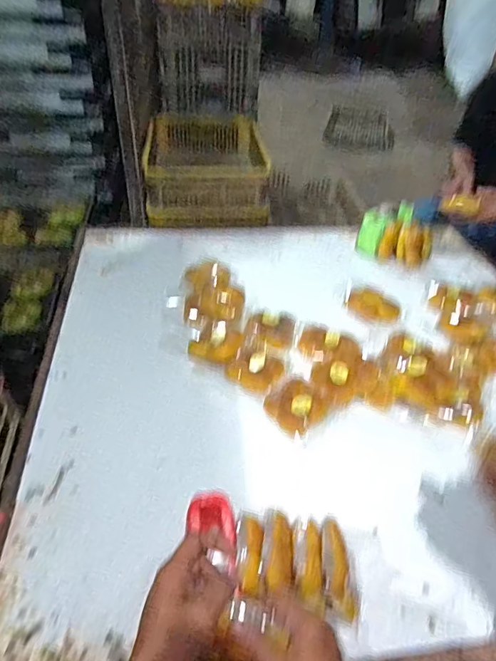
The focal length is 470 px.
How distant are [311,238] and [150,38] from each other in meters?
1.110

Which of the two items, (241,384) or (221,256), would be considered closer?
(241,384)

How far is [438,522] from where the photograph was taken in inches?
30.57

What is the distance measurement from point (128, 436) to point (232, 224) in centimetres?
92.9

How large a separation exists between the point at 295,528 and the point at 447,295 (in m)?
0.826

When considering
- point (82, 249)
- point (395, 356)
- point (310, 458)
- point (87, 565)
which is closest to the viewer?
point (87, 565)

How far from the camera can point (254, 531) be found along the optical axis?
64.7 cm

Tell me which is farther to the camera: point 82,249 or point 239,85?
point 239,85

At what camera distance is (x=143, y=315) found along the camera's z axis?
118.1 cm

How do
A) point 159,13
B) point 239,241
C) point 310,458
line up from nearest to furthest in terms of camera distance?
point 310,458 < point 239,241 < point 159,13

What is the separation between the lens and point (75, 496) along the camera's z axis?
0.800 metres

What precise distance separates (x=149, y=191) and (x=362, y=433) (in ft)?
3.635

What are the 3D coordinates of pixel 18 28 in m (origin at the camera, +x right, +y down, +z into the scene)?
(-0.709, -0.934, 1.468)

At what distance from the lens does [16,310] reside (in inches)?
49.31

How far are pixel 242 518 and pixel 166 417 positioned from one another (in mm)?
323

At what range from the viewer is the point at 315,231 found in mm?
1619

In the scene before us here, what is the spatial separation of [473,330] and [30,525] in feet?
3.222

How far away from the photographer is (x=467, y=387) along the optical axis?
957 mm

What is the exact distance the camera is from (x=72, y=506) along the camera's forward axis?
0.788 metres

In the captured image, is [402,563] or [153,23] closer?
[402,563]

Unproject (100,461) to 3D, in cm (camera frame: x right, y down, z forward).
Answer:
(-26.7, 23.7, 85.8)

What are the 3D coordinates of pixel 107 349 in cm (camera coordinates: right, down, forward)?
(-32.1, 4.3, 108.2)

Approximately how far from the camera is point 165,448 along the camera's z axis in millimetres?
881
